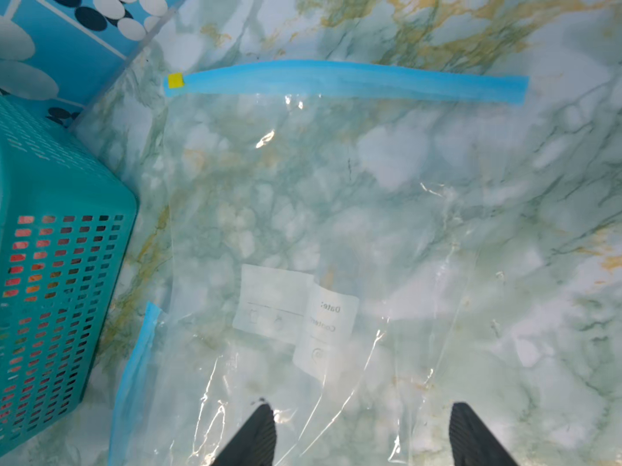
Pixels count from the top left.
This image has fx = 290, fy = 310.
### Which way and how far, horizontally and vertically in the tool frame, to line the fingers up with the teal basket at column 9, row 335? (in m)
left by 0.292 m, down by 0.078 m

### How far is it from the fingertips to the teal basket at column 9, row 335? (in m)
about 0.328 m

